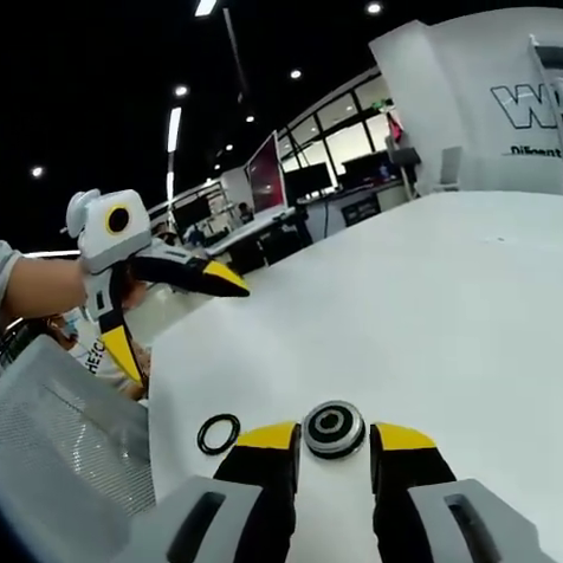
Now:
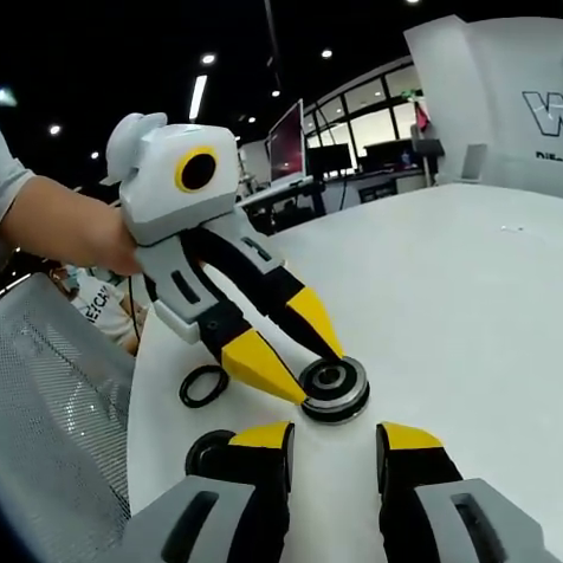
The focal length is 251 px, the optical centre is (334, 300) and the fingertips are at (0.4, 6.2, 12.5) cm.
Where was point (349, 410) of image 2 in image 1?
[349, 448]
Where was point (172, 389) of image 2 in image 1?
[189, 438]
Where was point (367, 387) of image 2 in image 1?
[363, 425]
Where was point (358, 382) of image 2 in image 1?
[355, 424]
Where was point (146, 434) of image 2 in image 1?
[169, 481]
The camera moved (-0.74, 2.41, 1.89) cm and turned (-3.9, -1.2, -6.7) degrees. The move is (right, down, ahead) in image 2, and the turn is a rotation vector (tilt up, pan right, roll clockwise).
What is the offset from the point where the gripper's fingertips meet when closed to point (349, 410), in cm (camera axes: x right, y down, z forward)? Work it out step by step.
Match in image 1: (349, 448)
Lens distortion: too large to triangulate
Depth ≈ 12.9 cm
Right of the camera ≈ 0.8 cm
Down from the camera ≈ 6.0 cm
Offset = (right, down, depth) − fingertips = (0.8, 6.0, 12.9) − (0.4, 6.2, 12.5) = (0.4, -0.2, 0.4) cm
Between the fingers? yes
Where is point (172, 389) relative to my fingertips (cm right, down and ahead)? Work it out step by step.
Match in image 1: (189, 438)
Lens distortion: too large to triangulate
Depth ≈ 17.9 cm
Right of the camera ≈ -14.4 cm
Down from the camera ≈ 7.9 cm
Offset = (right, down, depth) − fingertips = (-14.4, 7.9, 17.9) − (0.4, 6.2, 12.5) = (-14.8, 1.7, 5.4) cm
Between the fingers? no
